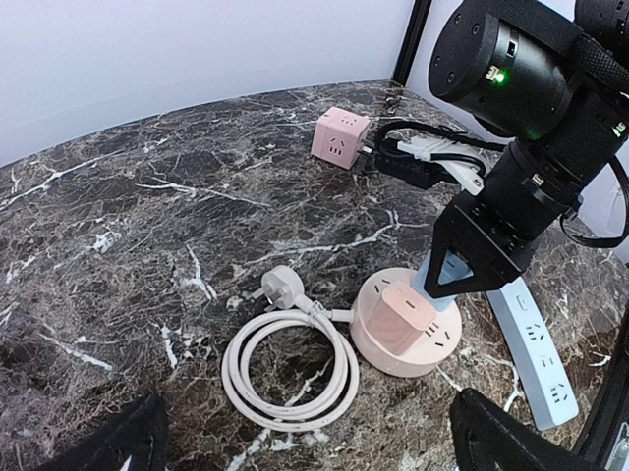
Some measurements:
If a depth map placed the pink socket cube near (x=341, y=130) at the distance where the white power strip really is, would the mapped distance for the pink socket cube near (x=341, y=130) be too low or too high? too low
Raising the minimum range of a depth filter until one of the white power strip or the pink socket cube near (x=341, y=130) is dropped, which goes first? the white power strip
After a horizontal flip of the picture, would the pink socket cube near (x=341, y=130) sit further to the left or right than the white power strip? right
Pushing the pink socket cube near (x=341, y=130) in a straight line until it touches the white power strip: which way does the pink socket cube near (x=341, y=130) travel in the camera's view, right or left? right
